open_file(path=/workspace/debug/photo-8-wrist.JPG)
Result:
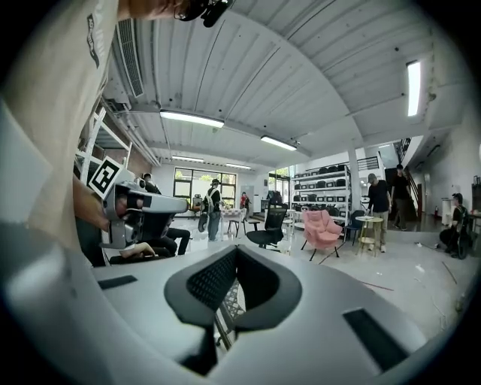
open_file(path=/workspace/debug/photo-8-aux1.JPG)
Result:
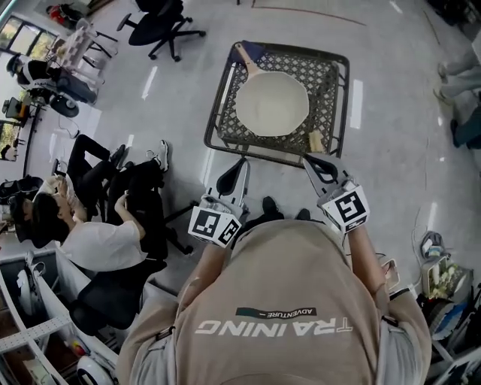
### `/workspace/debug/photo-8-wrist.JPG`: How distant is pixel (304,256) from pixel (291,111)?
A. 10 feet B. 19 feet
A

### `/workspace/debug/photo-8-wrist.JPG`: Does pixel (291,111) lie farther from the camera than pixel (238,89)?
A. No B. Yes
B

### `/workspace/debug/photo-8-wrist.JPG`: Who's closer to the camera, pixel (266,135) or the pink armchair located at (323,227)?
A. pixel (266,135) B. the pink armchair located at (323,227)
B

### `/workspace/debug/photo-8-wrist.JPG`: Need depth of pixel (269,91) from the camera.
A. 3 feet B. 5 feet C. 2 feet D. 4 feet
B

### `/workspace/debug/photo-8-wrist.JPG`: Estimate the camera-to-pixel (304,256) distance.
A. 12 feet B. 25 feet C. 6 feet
C

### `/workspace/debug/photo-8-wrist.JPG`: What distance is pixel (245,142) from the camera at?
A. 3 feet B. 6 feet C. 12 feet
C

